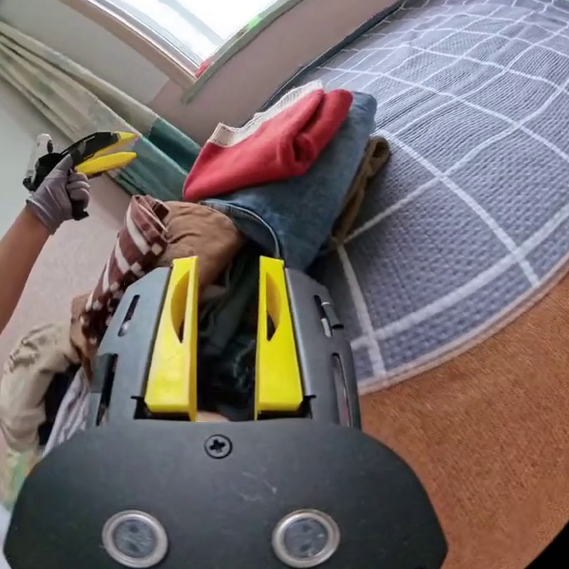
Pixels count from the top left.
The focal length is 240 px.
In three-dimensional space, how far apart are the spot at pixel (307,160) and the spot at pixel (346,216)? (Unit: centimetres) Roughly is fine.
approximately 14 centimetres
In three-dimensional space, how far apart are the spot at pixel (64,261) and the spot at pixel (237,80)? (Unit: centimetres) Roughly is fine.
approximately 151 centimetres
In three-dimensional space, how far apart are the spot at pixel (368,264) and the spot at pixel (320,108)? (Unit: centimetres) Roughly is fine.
approximately 26 centimetres
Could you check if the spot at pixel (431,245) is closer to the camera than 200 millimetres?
no
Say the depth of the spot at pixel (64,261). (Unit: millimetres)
approximately 844 millimetres
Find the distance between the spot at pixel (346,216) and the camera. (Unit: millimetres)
approximately 421 millimetres
